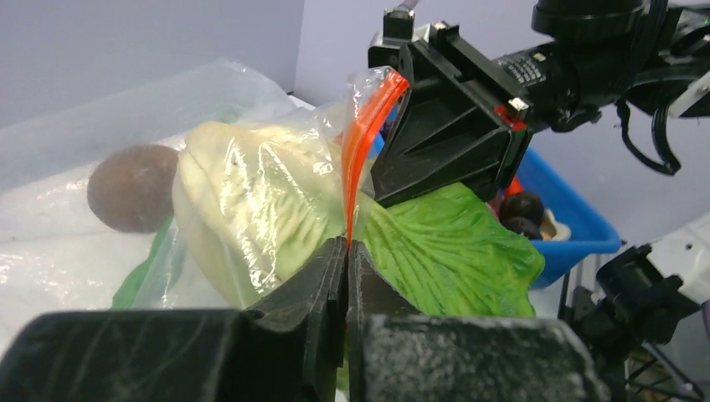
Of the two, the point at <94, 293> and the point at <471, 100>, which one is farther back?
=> the point at <94, 293>
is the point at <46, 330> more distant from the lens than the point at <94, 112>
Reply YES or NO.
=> NO
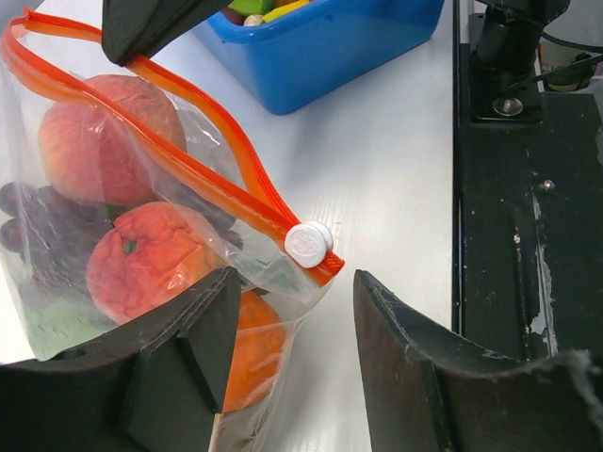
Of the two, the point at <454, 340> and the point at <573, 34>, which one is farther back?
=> the point at <573, 34>
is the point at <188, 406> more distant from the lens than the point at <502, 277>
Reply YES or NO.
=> NO
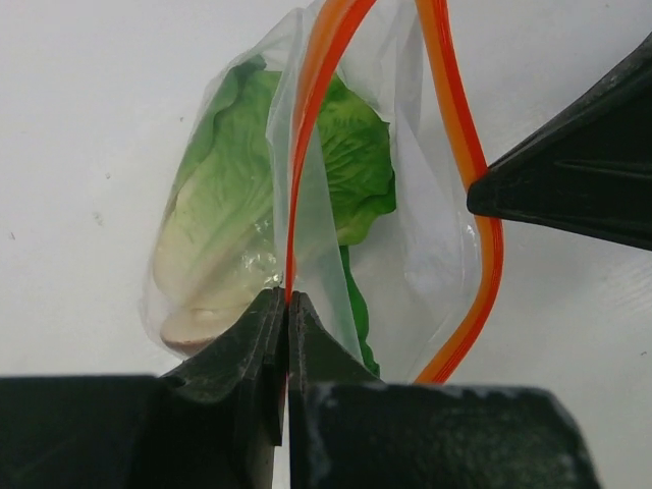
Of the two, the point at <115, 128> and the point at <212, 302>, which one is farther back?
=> the point at <115, 128>
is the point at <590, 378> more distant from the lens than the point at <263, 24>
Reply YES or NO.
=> NO
